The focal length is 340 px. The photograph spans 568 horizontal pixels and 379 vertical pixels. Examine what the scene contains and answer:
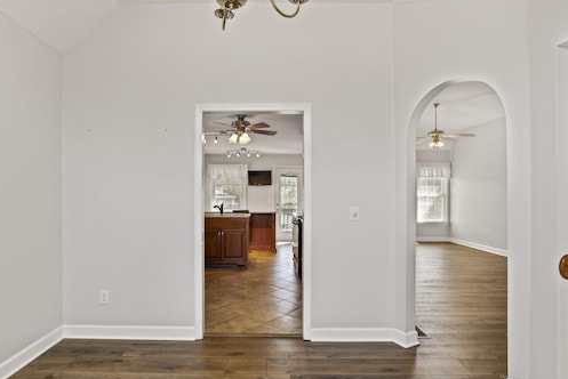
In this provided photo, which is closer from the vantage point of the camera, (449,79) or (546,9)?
(546,9)

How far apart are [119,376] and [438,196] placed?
8.97 m

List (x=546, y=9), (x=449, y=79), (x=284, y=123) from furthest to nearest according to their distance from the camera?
(x=284, y=123)
(x=449, y=79)
(x=546, y=9)

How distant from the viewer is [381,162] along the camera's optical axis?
304 cm

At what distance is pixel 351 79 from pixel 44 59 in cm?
259

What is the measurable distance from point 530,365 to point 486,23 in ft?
7.49

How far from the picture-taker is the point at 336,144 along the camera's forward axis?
3040 millimetres

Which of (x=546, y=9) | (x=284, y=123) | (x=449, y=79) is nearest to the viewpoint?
(x=546, y=9)

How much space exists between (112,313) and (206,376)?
1174 mm

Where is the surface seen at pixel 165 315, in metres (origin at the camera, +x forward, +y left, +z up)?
(2.97, 1.07, -1.13)

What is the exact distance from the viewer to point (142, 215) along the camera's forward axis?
2.98 meters

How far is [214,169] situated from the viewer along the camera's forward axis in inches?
383

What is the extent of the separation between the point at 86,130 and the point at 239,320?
2326mm

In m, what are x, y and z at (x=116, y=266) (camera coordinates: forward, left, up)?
(2.97, 1.51, -0.69)

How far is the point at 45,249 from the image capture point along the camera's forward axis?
2.73m

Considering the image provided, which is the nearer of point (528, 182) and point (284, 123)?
point (528, 182)

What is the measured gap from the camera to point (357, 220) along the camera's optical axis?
9.95 ft

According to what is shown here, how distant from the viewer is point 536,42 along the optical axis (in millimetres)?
2195

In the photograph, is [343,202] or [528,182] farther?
[343,202]

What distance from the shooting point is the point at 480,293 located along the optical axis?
177 inches

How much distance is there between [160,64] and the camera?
3.01 metres

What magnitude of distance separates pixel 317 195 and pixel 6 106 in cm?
246

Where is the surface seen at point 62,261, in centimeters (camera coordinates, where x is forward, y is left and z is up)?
(293, 199, -65)
